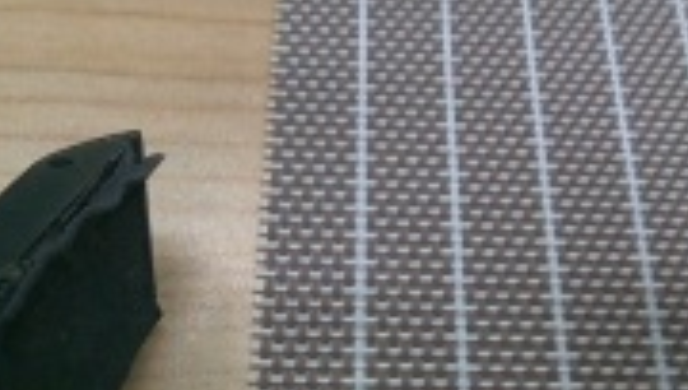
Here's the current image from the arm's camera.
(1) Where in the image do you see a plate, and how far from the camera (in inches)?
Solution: I can't see the plate here.
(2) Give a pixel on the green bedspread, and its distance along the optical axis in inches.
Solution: I don't see any green bedspread in this image.
(3) Does the placemat located at (579, 59) lie beyond 9 inches of the camera? True or false?
Solution: False.
